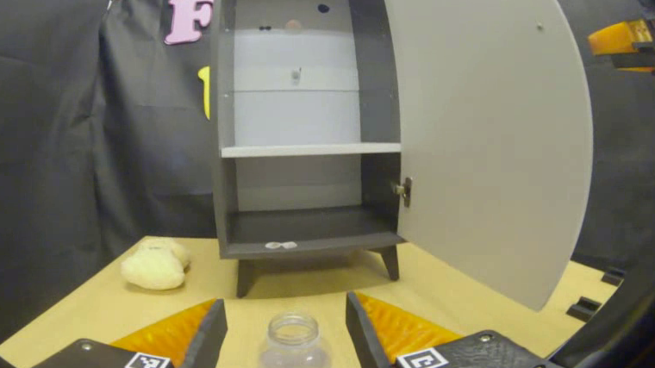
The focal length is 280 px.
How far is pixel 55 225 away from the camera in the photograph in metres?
0.614

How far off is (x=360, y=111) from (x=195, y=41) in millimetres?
884

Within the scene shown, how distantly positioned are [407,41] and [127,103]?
1.118m

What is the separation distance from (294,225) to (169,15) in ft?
4.303

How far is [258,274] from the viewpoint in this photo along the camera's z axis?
0.649 m

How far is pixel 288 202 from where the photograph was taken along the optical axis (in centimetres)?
77.5

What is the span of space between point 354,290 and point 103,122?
1197 millimetres

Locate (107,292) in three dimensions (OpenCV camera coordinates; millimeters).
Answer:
(-475, 306, 432)

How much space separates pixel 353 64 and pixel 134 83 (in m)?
0.943

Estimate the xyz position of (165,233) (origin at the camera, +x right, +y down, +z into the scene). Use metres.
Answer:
(-0.694, 0.271, 1.043)

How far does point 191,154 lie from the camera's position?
1.028 meters

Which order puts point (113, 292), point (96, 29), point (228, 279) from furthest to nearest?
1. point (96, 29)
2. point (228, 279)
3. point (113, 292)

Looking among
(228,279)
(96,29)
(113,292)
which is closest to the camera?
(113,292)

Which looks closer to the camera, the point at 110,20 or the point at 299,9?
the point at 299,9

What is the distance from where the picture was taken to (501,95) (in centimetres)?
28.7

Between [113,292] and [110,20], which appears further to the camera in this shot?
[110,20]

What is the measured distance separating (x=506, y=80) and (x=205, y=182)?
42.99 inches

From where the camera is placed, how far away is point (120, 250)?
0.960 meters

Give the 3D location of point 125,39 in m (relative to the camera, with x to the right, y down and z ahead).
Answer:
(-0.938, -0.774, 0.868)

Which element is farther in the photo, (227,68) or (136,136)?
(136,136)

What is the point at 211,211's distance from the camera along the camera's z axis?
1.089 meters

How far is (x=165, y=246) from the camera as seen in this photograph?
57.3 centimetres

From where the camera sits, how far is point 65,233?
2.164ft
